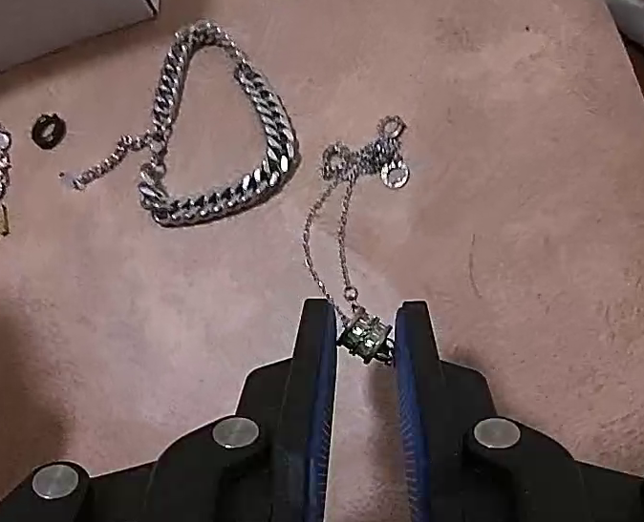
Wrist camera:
Need the closer of pixel [500, 426] and pixel [237, 321] to the camera.
Answer: pixel [500, 426]
How far are pixel [500, 426] and pixel [283, 471] from each other?
Answer: 1.2 inches
Pixel [269, 56] is how far from the camera?
Answer: 7.6 inches
Is pixel [512, 379] less than 9 inches away from where the picture was taken? Answer yes or no.
Answer: yes
In three-dimensional space, how far apart are pixel [512, 379] and pixel [237, 321]?
Answer: 3.1 inches
Tell me how much more distant pixel [566, 302] is than pixel [283, 471].
Answer: 3.0 inches
Estimate the camera's range to pixel [510, 154].
Answer: 6.6 inches
